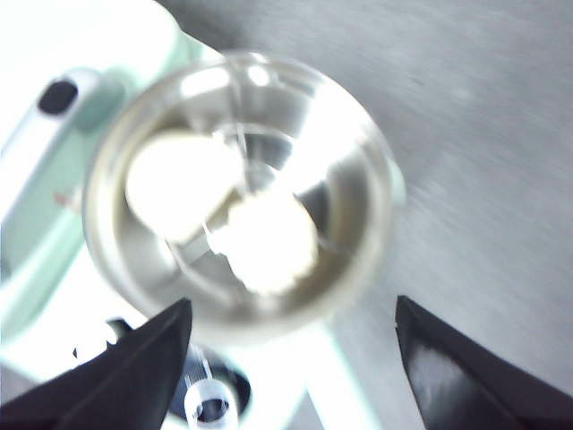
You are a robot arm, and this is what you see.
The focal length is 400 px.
### How far is the surface at <54, 250> away from the surface at <159, 144>, in centimetres?
10.6 centimetres

### How far is the surface at <490, 154> away from the surface at <69, 24>, in centimetres?
33.7 centimetres

### How far is the surface at <32, 351> away from the surface at <334, 54>, in centimetres?
32.2 centimetres

### Work out how far the surface at <490, 154> is from the camera's viewpoint. In centimetres, please.
36.2 centimetres

### i need the depth for the surface at <54, 250>
In centimetres, please.
24.7 centimetres

### Is distance camera to the surface at <32, 351> smaller than 40 centimetres?
yes

### How far away from the viewer does the surface at <334, 54> sit, in centimetres?
35.5 centimetres

